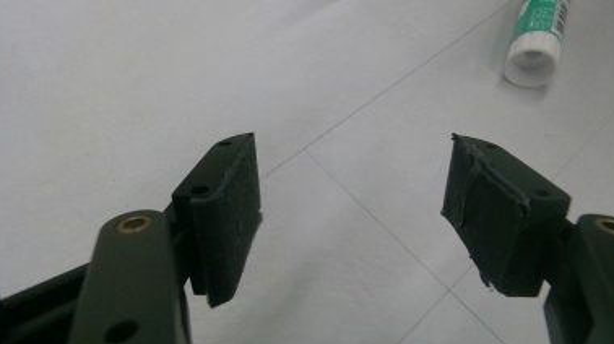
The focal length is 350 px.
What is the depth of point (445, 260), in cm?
15.0
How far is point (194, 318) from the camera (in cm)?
13.7
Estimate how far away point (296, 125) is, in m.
0.182
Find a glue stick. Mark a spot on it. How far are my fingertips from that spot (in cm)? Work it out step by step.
Where the fingertips would meet: at (345, 179), depth ~ 10.8 cm
Glue stick: at (540, 38), depth ~ 17.8 cm
Forward = object depth - fingertip depth = 17.8 - 10.8 = 7.0 cm
Right of the fingertips ~ 10.2 cm
Down from the fingertips ~ -7.5 cm
Total distance = sqrt(forward**2 + right**2 + down**2) = sqrt(7.0**2 + 10.2**2 + (-7.5)**2) = 14.5 cm
